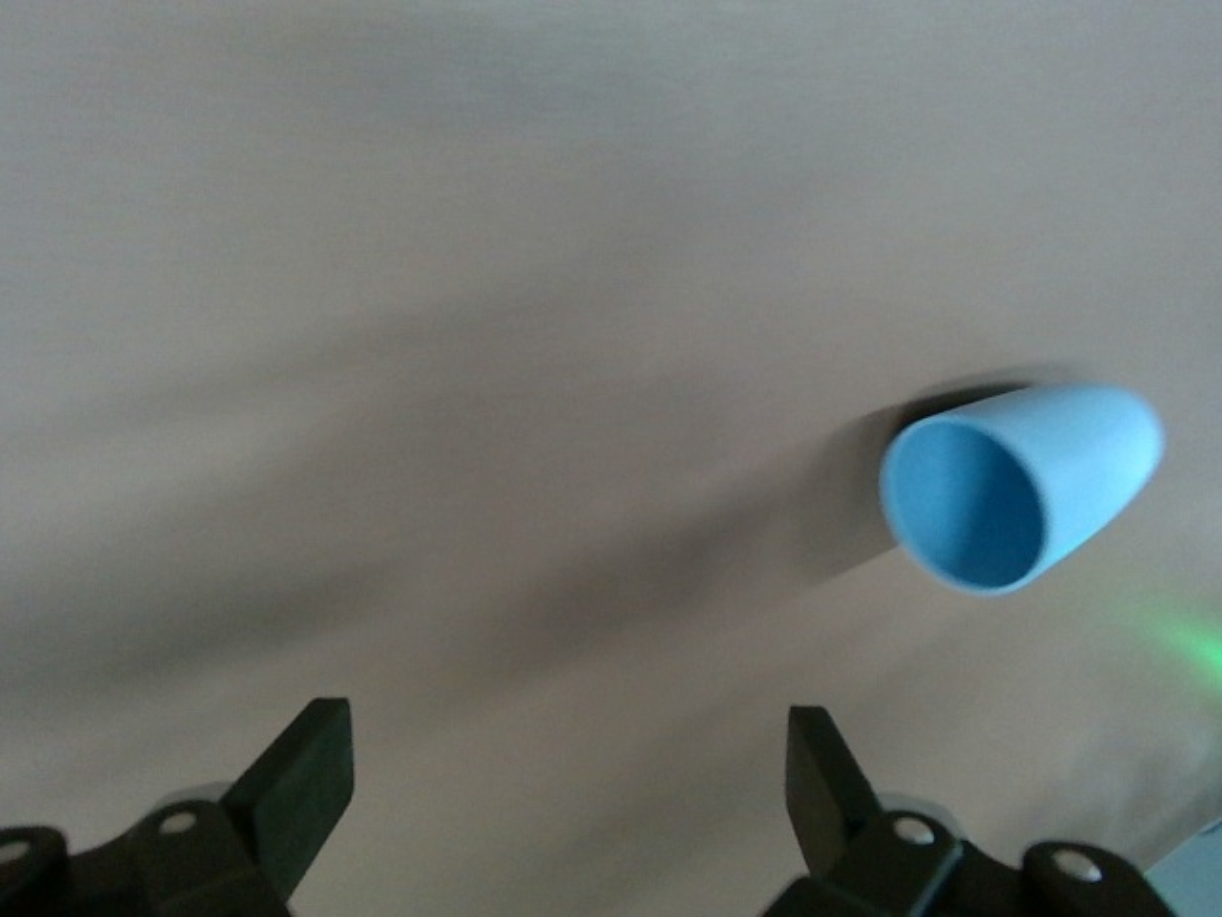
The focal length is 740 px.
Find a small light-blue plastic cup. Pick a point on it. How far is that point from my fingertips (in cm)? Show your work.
Where the fingertips would meet: at (570, 746), depth ≈ 16.4 cm
Small light-blue plastic cup: at (995, 486), depth ≈ 32.4 cm
Forward = object depth - fingertip depth = 32.4 - 16.4 = 16.0 cm
Right of the fingertips ≈ 17.7 cm
Down from the fingertips ≈ -5.4 cm
Total distance = √(forward² + right² + down²) = √(16.0² + 17.7² + (-5.4)²) = 24.5 cm
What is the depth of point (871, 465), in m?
0.32
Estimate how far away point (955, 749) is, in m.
0.46
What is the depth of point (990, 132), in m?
0.28
